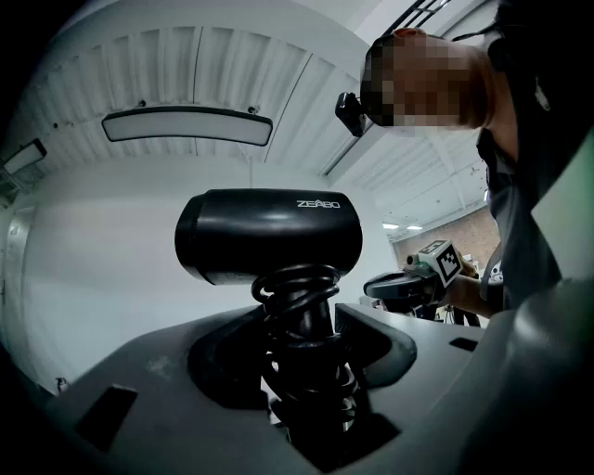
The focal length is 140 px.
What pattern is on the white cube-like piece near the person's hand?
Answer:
It has a black and white square marker pattern, like a printed tag.
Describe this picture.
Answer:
A wide-angle view looks up past a black cylindrical device with a coiled cord toward a white ceiling with lights, while a person with a blurred face leans in from the right.
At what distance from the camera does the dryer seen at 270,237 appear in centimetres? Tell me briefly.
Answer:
9.3 cm or so.
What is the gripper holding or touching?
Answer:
Can't tell for sure; a black device with a coiled cord is right in front of it.
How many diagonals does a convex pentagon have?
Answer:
A convex pentagon has five diagonals.
